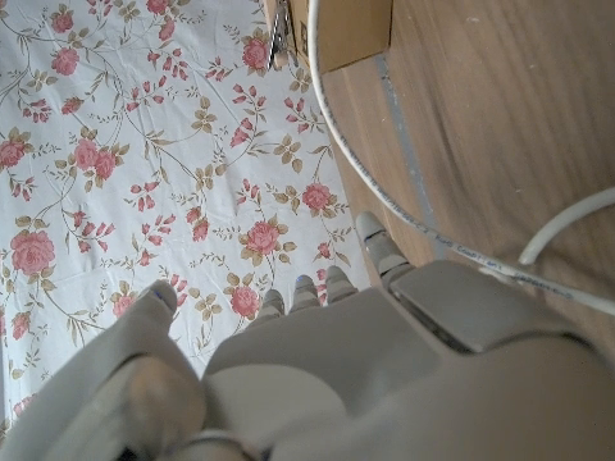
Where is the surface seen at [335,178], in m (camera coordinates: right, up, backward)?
(0.044, 0.084, -0.522)

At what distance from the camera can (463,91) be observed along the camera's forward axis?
0.576 ft

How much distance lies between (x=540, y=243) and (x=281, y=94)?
0.489 m

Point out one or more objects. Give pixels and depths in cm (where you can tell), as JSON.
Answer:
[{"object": "cable", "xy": [404, 211]}, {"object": "box", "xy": [349, 28], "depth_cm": 21.3}]

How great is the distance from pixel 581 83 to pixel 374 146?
0.702 ft

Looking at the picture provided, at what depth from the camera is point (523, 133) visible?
0.147 metres

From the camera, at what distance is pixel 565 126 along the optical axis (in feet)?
0.420

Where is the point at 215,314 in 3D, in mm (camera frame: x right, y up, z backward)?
(-163, -136, -478)

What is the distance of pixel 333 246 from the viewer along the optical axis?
0.509 m

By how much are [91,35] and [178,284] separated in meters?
0.527

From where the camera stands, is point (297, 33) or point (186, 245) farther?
point (186, 245)

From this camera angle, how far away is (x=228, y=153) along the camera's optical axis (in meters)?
0.521

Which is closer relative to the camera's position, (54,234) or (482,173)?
(482,173)

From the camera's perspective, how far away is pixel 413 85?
22.2 centimetres

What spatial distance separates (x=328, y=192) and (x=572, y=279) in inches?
15.40

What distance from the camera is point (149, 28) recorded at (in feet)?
1.820

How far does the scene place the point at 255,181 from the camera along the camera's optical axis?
51.6cm

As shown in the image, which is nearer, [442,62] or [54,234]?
[442,62]
